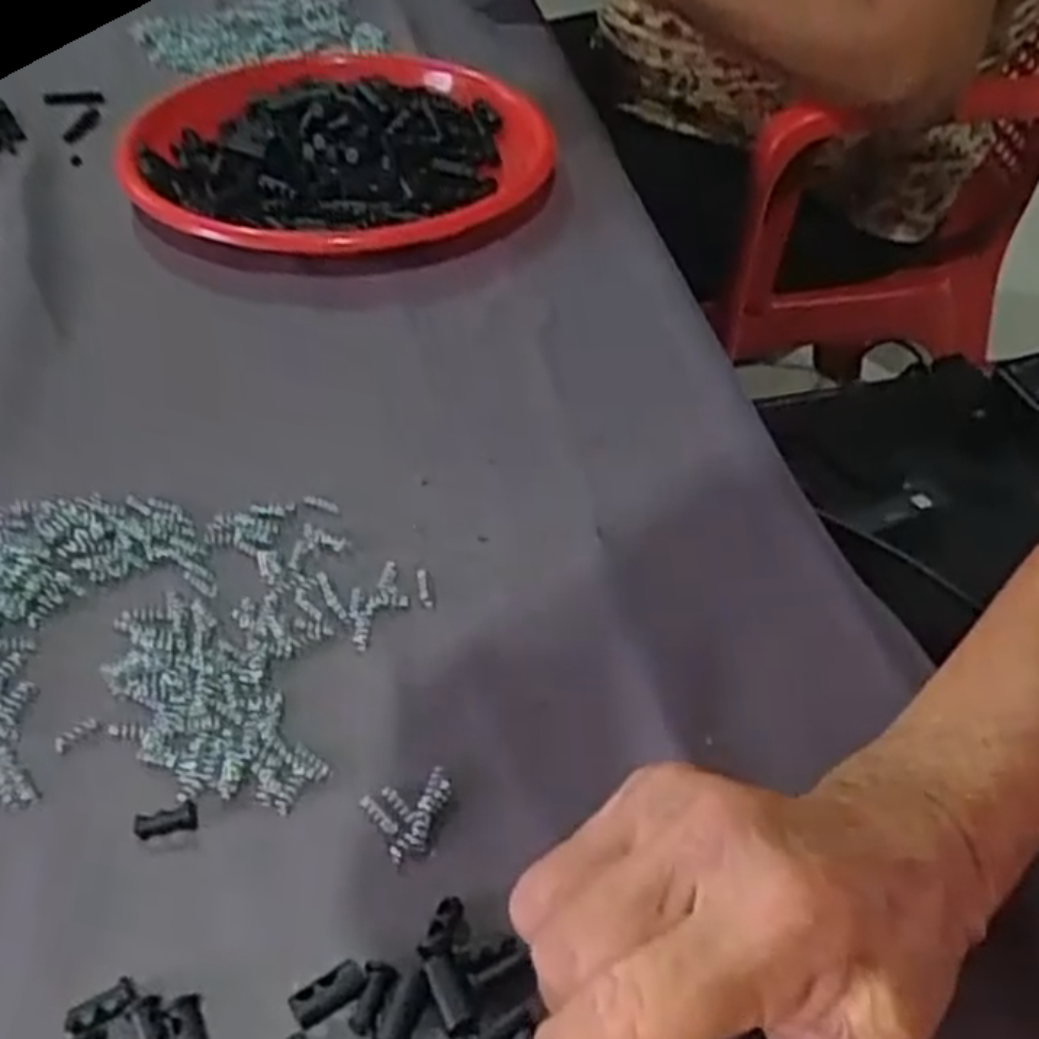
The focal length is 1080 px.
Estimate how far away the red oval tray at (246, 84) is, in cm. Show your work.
Edge pixels: (115, 155), (556, 155)
Actual size ≈ 23.9 cm
Apparent size = 556 − 115 = 441 px
Distance = focal length × actual size ÷ apparent size = 1080 × 23.9 ÷ 441 = 58.5 cm
